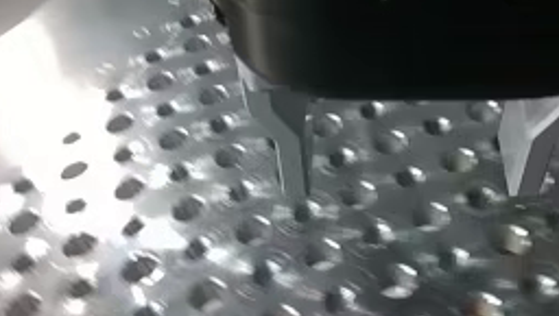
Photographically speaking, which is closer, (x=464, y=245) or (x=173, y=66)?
(x=464, y=245)

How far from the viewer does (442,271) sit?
0.15 meters

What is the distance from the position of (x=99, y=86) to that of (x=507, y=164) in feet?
0.44

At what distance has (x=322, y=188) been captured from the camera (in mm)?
176

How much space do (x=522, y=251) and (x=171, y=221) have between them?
0.295 feet

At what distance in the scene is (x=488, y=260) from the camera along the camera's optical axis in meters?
0.15

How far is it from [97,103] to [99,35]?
0.120 feet

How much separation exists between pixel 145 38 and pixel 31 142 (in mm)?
53

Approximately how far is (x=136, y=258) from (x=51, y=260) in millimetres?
23

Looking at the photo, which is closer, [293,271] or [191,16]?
[293,271]

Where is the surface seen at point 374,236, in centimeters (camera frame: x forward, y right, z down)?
(16.2, 2.3, 1.9)

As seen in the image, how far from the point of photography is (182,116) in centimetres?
20.6

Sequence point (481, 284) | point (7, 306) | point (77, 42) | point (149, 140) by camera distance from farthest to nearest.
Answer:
point (77, 42) → point (149, 140) → point (7, 306) → point (481, 284)

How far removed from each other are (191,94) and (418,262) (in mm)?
94

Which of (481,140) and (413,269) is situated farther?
(481,140)

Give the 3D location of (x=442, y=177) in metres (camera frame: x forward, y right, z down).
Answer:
(0.170, 0.042, 0.005)

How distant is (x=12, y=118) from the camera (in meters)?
0.22

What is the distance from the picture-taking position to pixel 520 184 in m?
0.15

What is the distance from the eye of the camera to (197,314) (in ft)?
0.52

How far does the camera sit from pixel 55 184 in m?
0.20

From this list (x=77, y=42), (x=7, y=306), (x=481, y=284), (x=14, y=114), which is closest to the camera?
(x=481, y=284)

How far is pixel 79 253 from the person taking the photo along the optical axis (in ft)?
0.58

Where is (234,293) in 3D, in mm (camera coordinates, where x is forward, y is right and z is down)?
(160, -10, 32)
